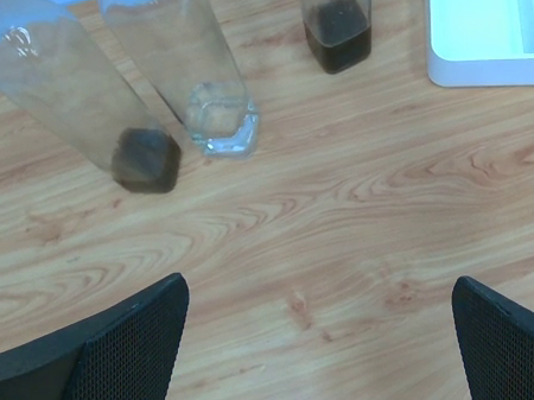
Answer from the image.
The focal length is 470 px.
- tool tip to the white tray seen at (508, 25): 42.6 cm
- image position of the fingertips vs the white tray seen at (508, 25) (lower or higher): lower
